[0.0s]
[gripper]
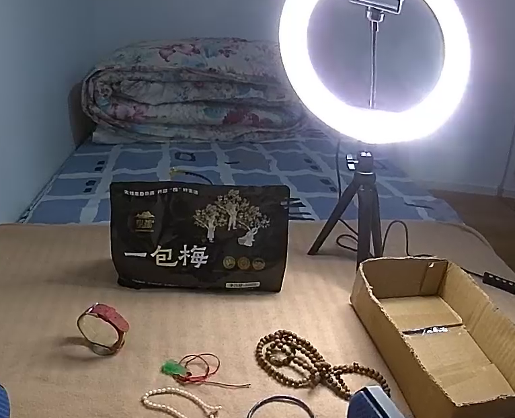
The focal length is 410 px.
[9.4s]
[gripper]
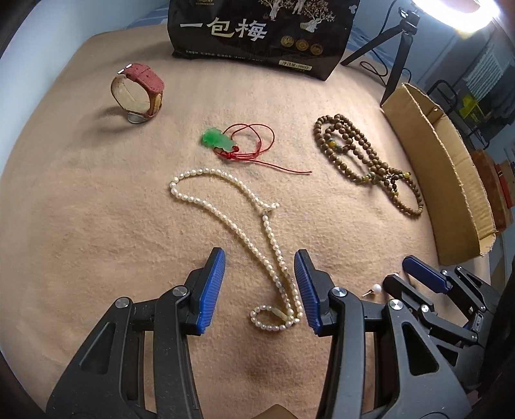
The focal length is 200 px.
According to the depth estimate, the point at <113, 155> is 134 millimeters from the camera.
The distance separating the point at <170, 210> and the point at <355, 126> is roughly 204 millimeters.
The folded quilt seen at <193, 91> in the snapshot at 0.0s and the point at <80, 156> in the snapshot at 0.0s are 394 millimeters apart.
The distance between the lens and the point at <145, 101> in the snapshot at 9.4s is 163 millimeters.
